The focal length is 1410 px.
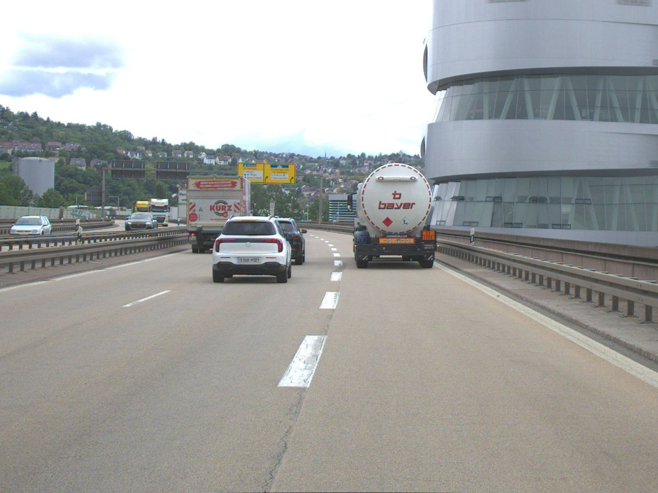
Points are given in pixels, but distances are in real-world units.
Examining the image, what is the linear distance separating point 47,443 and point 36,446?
0.11 meters

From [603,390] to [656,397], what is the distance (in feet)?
1.95

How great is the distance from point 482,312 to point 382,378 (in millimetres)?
10052

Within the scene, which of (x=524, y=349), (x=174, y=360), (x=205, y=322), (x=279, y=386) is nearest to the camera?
(x=279, y=386)

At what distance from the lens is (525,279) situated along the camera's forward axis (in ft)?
112

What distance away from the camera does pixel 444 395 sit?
12609 mm

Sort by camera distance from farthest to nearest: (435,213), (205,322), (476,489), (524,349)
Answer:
(435,213) > (205,322) > (524,349) > (476,489)

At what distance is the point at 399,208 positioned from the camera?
1736 inches

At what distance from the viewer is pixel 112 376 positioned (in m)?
13.9

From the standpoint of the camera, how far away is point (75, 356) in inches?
620

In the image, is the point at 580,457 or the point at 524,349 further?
the point at 524,349

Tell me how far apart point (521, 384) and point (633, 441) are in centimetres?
344

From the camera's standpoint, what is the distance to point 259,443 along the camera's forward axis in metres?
9.76

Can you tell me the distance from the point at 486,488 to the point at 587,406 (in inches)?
151

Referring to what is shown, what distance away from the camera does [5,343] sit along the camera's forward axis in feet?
56.8

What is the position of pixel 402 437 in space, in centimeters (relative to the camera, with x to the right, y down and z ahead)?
(53, 136, 1014)

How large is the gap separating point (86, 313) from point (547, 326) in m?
7.44

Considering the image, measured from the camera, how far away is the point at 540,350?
1689 cm

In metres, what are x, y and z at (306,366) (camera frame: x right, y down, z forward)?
(-0.24, 1.27, 15.02)

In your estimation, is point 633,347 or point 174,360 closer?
point 174,360

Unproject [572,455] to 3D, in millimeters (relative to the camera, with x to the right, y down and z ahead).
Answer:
(1617, 1381, 9361)

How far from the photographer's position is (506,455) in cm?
932

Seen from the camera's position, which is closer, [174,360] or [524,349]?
[174,360]
